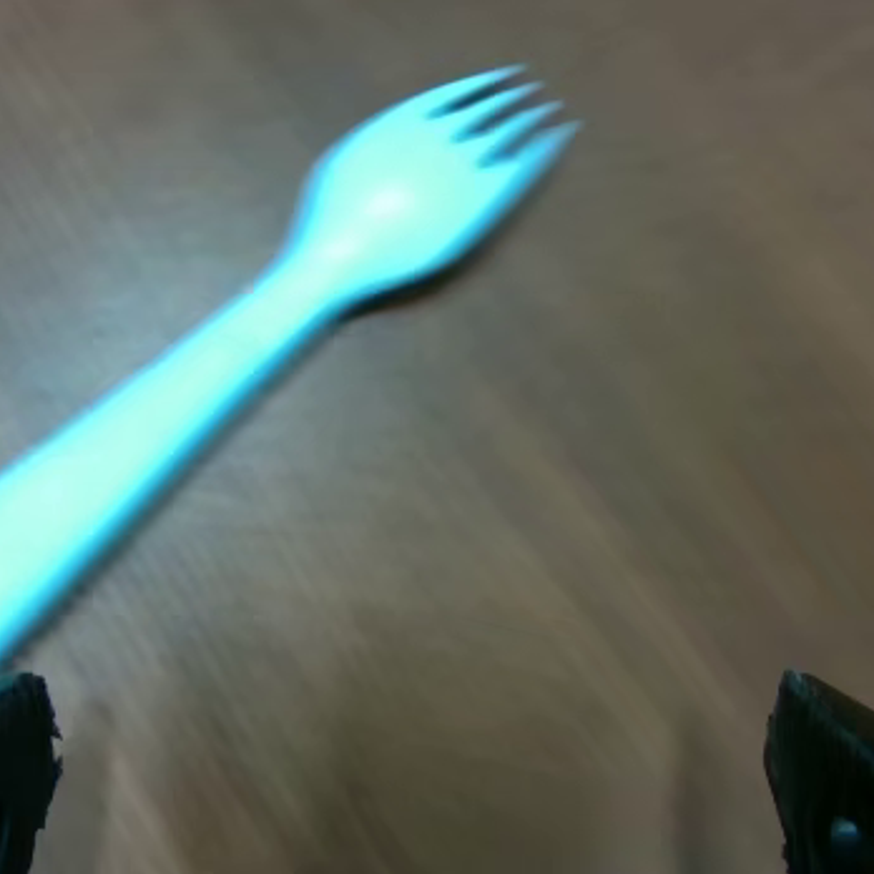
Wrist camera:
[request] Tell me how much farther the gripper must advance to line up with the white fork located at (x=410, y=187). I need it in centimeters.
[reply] The white fork located at (x=410, y=187) is 7.1cm ahead.
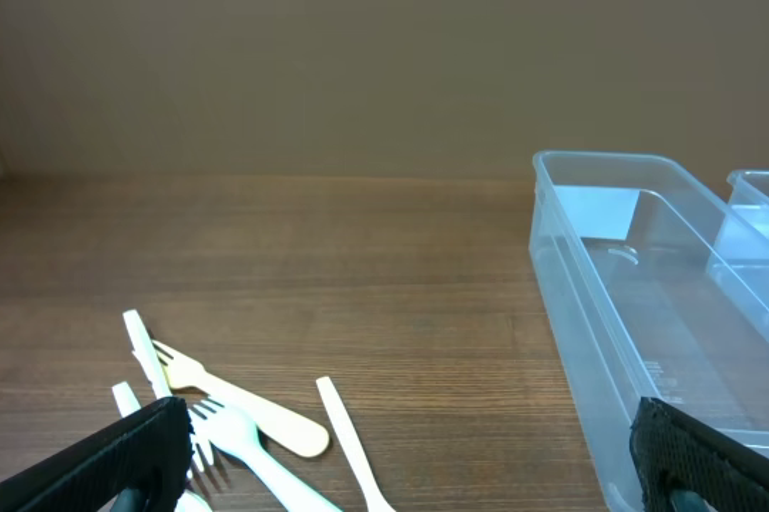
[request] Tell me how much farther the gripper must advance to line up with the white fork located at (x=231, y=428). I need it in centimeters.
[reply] The white fork located at (x=231, y=428) is 12.6cm ahead.
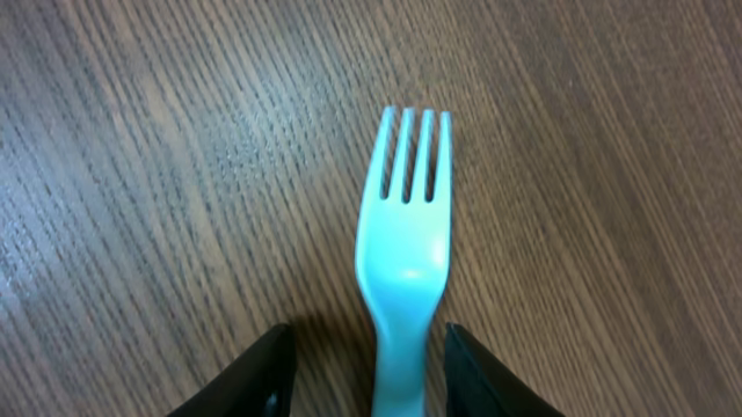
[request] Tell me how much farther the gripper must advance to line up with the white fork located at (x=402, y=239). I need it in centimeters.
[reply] The white fork located at (x=402, y=239) is 2.1cm ahead.
